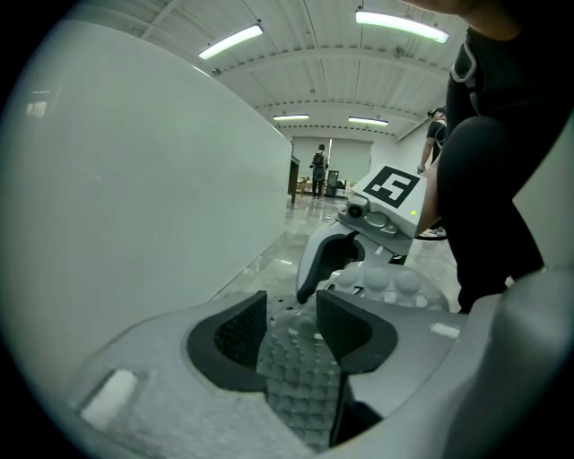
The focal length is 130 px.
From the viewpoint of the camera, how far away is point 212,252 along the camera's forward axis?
0.34 meters

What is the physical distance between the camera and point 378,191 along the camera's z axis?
143 millimetres

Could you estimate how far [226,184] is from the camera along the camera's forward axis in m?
0.34

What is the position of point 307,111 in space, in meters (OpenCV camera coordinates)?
(0.602, -3.759, 3.585)

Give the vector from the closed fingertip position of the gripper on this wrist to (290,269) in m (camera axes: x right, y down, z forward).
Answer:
(-0.002, 0.125, 0.439)

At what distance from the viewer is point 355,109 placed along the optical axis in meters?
2.94

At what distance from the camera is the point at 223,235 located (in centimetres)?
37.3

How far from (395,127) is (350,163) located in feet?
7.33

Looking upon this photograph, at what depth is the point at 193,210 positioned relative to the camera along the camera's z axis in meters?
0.26

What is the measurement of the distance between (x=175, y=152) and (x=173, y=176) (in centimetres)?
4.3

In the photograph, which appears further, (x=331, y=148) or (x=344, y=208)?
(x=331, y=148)

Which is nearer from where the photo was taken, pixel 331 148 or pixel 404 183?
pixel 404 183

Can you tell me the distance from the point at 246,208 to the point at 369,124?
5696mm

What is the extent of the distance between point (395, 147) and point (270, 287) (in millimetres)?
6598

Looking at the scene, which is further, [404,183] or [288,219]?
[288,219]

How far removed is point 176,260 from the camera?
0.23m

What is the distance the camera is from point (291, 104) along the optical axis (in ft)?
10.63

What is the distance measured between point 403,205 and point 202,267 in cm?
41.4

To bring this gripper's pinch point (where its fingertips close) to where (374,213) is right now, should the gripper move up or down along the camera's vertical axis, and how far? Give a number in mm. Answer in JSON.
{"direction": "up", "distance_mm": 69}

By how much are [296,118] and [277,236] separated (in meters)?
5.36

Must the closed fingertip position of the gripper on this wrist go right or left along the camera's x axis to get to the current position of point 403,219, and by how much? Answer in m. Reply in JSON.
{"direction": "right", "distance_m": 0.110}

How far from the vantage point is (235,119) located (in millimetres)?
294

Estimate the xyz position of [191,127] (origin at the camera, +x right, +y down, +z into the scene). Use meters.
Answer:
(-0.190, -0.194, 0.194)

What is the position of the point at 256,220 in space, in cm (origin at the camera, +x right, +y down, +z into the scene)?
(-13.4, -2.8, 54.3)

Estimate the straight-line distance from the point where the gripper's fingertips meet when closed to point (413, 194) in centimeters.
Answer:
15.6

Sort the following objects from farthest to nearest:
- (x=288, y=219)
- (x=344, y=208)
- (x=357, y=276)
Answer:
(x=288, y=219) → (x=344, y=208) → (x=357, y=276)

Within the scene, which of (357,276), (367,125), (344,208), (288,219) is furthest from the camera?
(367,125)
